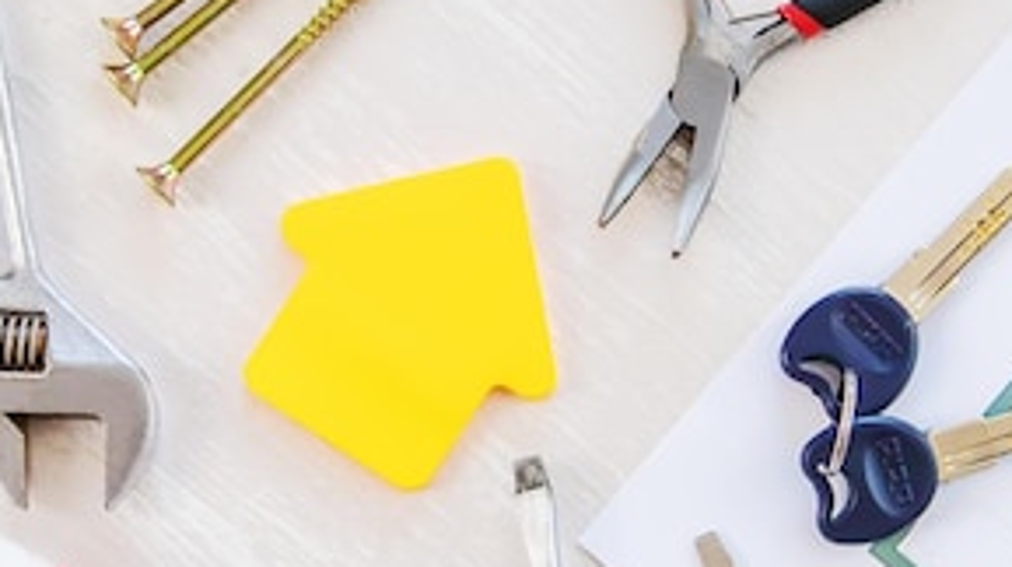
How much distance lies between the house key at (922,460) and the yellow arrow sticky note at (407,316), point to point?
Answer:
about 11.2 cm
Give the depth of the house key at (922,460) relative to the camera.
Answer:
about 68.5 cm
In this picture, how far from the camera is the yellow arrow sticky note?
Answer:
about 70.0 cm
Next, the distance between the point at (386,176) and the point at (64,267).
Answer:
about 7.1 cm
From where this photo was taken, how far away is the point at (267,495)?
Answer:
about 70.3 cm
Can you tell how far the point at (386,176) is from the camera?
Answer:
about 70.7 cm
Estimate the real-world distance between the point at (267,495) and the point at (337,190).
Answer:
about 6.7 cm
